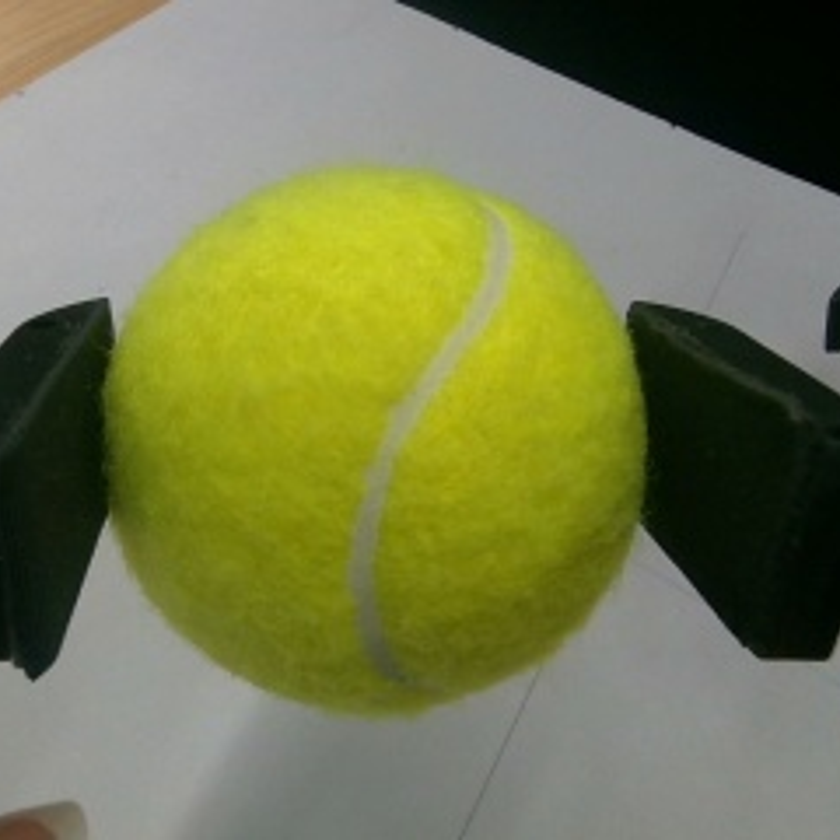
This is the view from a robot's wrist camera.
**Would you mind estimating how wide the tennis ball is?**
6.5 cm

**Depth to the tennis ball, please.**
7.8 cm

